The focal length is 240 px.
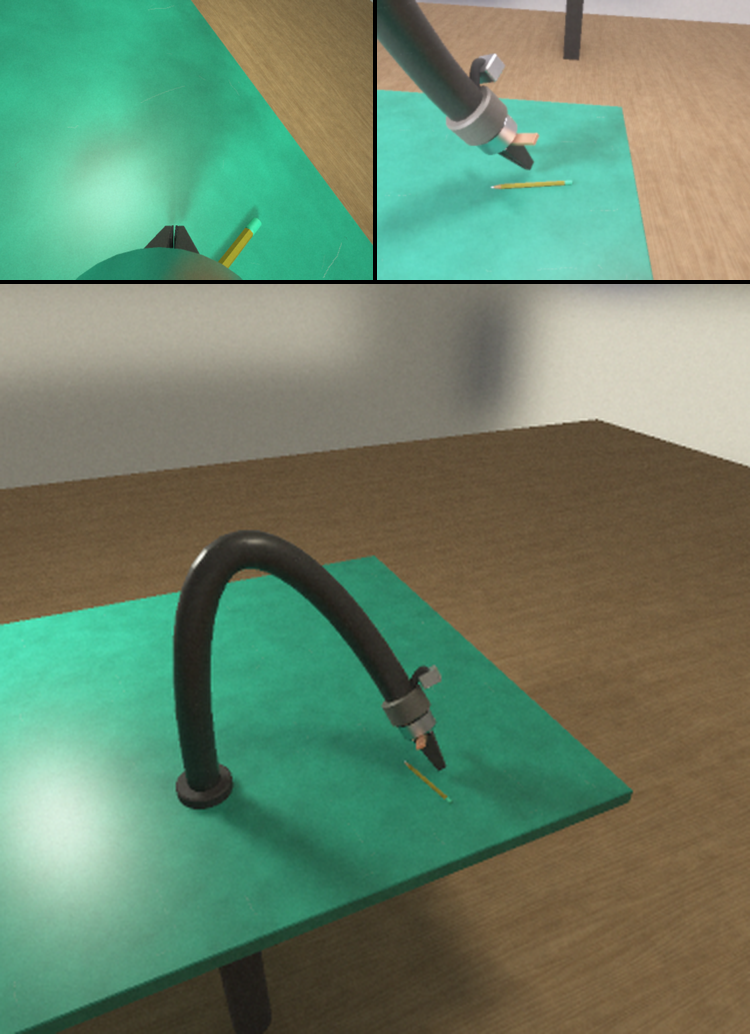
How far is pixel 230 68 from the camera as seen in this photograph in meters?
0.258

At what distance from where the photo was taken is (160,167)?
0.564 feet

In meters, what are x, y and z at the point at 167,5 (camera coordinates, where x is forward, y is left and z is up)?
(0.275, 0.021, 0.152)

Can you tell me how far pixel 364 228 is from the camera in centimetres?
123.8

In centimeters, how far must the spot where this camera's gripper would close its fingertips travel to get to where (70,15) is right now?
20.4

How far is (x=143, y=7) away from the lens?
0.840 ft

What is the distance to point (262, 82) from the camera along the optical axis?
154.8cm

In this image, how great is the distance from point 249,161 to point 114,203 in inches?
4.46

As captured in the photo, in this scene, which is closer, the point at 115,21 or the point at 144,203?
the point at 144,203

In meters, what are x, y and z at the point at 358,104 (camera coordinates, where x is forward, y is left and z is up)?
(1.855, -1.309, 0.270)

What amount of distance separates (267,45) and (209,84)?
5.895 ft

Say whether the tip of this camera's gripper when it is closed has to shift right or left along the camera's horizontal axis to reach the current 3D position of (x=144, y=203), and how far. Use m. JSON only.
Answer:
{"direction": "left", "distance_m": 0.020}

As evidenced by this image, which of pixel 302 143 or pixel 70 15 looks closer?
pixel 70 15

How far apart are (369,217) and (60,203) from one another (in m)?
1.605

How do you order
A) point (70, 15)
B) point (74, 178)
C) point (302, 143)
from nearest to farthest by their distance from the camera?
point (74, 178) < point (70, 15) < point (302, 143)

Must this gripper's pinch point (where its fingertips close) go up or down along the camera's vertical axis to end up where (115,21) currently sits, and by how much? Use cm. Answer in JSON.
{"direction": "up", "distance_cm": 16.7}

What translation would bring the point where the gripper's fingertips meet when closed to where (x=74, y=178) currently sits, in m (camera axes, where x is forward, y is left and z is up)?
(0.011, 0.062, 0.032)

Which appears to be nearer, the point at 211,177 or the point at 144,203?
the point at 144,203

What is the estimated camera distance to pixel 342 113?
1710 millimetres

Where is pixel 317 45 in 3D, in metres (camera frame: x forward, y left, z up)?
(2.121, -1.141, 0.829)

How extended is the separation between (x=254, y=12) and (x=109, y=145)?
2185 mm

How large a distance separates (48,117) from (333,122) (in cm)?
181.4

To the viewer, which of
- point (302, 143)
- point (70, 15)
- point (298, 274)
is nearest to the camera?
point (298, 274)

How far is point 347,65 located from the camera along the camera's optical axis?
84.27 inches

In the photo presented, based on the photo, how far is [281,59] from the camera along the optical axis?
69.98 inches

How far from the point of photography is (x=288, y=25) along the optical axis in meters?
2.111

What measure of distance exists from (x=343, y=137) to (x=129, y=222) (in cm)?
177.0
